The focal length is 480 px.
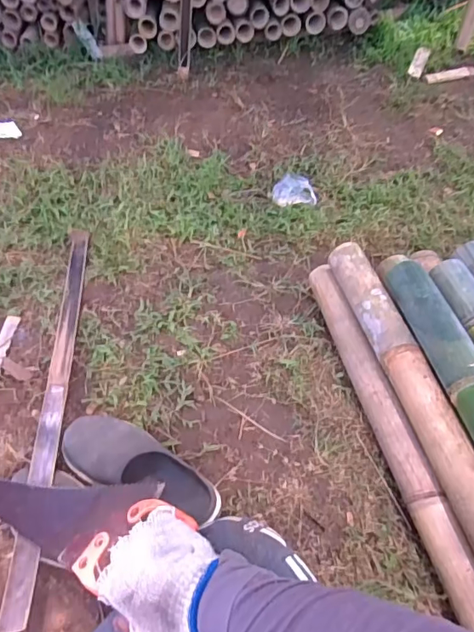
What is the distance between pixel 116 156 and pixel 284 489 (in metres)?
1.09

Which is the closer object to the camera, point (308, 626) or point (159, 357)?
point (308, 626)

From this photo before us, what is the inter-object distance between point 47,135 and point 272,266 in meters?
0.90

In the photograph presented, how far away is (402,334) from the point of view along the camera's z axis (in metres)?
0.80

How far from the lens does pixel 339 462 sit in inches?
30.72

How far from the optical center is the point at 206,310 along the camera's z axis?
1.01 meters

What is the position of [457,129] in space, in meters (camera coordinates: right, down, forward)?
(0.685, -0.578, 1.504)

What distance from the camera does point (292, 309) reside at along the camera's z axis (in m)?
1.01

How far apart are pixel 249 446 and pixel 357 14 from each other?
5.591 ft

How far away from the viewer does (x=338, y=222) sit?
125.2cm

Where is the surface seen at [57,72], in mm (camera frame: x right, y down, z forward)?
(-667, -904, 1805)

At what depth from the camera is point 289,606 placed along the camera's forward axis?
38.0cm

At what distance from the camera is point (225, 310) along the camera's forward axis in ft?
3.32

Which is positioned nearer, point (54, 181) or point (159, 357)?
point (159, 357)

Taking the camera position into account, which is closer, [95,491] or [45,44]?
[95,491]

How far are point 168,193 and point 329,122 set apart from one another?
0.60 meters

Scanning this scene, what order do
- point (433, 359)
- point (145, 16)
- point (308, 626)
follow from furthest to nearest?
point (145, 16) > point (433, 359) > point (308, 626)

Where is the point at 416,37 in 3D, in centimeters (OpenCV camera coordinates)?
(67.7, -104.9, 183.2)

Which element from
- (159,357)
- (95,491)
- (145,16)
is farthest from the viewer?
(145,16)

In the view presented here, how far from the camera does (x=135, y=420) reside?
82.4 centimetres

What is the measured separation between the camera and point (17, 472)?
2.422ft

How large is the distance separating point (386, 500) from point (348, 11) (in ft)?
5.76

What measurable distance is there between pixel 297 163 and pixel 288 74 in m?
0.54
